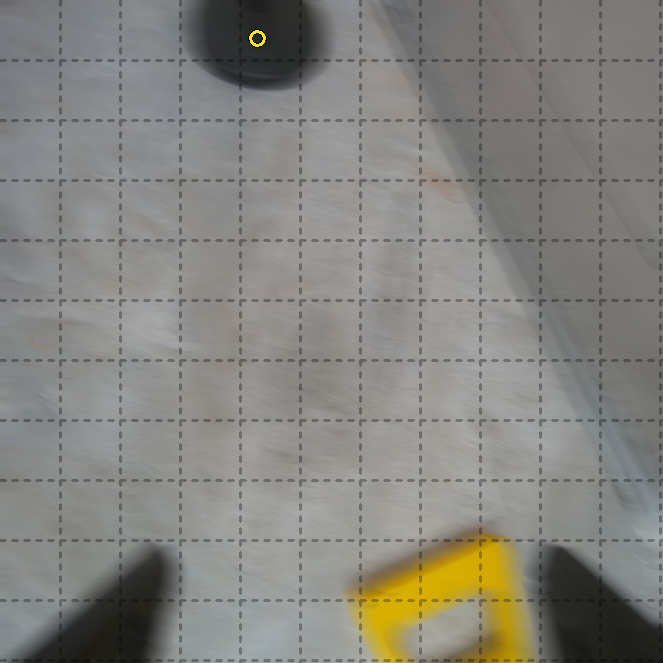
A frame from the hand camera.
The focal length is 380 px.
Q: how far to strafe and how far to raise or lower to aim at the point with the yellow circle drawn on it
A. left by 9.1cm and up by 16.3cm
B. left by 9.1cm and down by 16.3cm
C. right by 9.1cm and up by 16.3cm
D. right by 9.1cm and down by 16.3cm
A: A
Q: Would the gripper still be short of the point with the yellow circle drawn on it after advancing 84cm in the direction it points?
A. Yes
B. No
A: B
